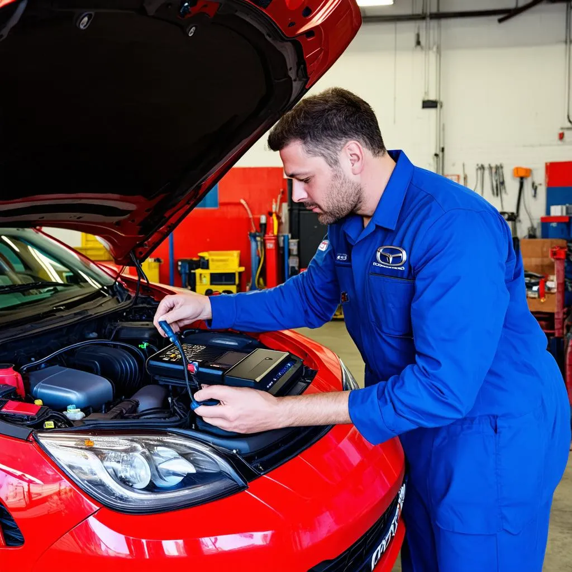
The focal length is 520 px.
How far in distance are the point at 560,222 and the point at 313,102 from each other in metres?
6.44

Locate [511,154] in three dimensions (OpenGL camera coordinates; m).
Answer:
(3.13, 1.82, -7.16)

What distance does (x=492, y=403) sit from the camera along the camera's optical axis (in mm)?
1205

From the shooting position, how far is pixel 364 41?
738 cm

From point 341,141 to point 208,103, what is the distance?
427 mm

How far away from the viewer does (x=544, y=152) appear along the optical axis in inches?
280

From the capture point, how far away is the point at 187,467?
1093 millimetres

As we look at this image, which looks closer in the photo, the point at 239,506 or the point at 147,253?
the point at 239,506

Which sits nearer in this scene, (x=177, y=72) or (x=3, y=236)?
(x=177, y=72)

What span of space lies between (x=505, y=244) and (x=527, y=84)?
7058mm

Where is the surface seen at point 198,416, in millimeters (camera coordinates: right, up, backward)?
(-207, -309, -1220)

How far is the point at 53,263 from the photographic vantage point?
7.08 ft

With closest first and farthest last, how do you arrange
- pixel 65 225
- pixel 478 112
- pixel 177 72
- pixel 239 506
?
pixel 239 506 < pixel 177 72 < pixel 65 225 < pixel 478 112

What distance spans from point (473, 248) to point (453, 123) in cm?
687

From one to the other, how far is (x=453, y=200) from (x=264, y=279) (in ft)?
20.2

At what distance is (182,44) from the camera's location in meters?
1.15

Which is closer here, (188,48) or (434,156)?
(188,48)

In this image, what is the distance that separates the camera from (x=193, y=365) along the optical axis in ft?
4.35

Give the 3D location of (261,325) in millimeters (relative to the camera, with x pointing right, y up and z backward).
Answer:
(-85, -137, -1776)

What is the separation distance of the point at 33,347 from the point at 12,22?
0.98 meters

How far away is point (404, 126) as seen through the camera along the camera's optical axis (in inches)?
290

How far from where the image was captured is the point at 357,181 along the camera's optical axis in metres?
1.23

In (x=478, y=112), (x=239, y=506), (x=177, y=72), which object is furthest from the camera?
(x=478, y=112)
